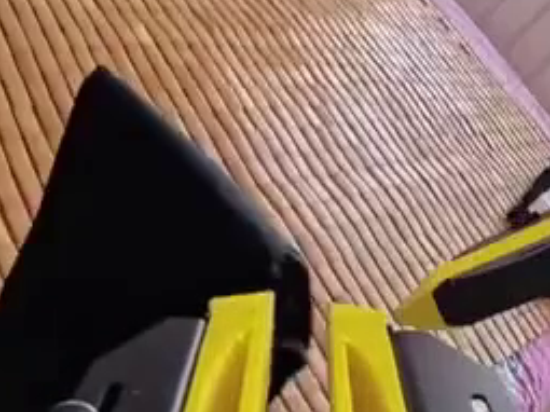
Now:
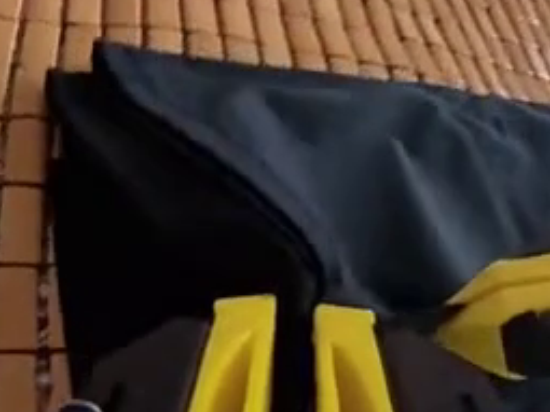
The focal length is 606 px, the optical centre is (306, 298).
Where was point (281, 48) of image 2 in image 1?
out of view
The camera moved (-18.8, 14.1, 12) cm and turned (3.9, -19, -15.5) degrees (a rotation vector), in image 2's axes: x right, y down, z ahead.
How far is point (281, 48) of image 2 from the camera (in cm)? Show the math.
Match in image 1: out of view, so can't triangulate
Estimated depth ≈ 37.8 cm
